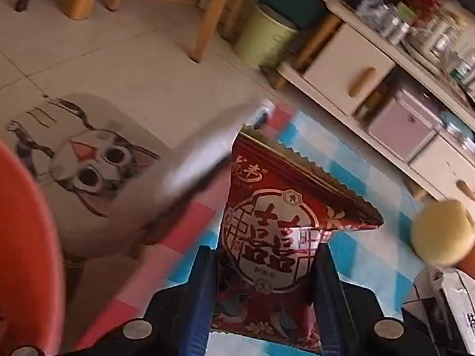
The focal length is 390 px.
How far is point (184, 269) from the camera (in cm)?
23.9
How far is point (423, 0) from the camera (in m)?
1.402
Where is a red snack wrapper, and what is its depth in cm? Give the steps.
Pixel: (285, 206)
Edge pixels: (236, 332), (316, 166)
Apparent span = √((316 − 236)² + (332 − 166)²) = 184 px
Real span ≈ 5.5 cm
Distance from the camera = focal length × real span ÷ apparent span = 390 × 5.5 ÷ 184 = 11.7 cm
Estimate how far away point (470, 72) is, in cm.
151.1
